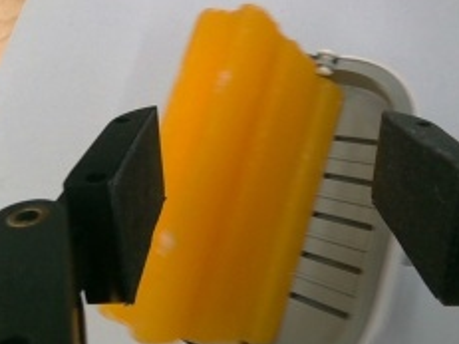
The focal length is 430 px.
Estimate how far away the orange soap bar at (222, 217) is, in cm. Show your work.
Real size ≈ 10.5 cm
Opposite edges: (184, 338), (281, 35)
Size in the image = √((281 − 184)² + (338 − 35)²) = 318 px
Depth = focal length × real size ÷ size in the image = 430 × 10.5 ÷ 318 = 14.2 cm
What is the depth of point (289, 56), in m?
0.154
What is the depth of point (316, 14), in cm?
23.0
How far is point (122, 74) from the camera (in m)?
0.241
